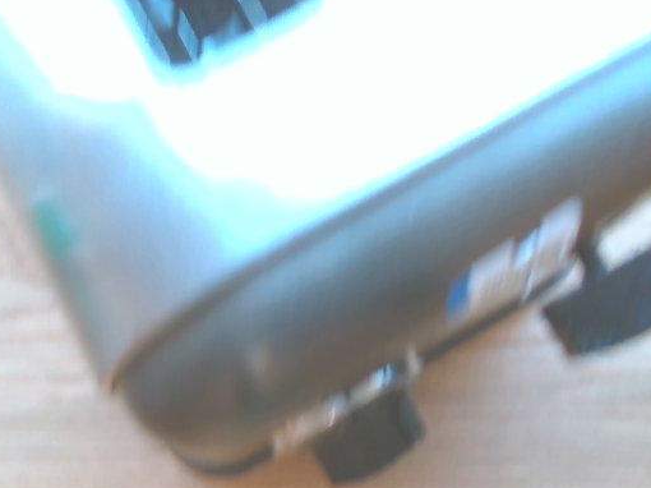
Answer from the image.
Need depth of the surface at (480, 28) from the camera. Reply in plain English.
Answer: Along the camera's viewing axis, the surface at (480, 28) is 6 in out.
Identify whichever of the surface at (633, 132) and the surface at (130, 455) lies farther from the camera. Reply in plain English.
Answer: Between the surface at (633, 132) and the surface at (130, 455), the more distant from the lens is the surface at (130, 455).
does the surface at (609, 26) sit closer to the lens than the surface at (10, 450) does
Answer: yep
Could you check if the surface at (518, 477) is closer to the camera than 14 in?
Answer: yep
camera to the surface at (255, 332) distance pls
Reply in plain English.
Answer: The distance between the camera and the surface at (255, 332) comes out to 5 in.
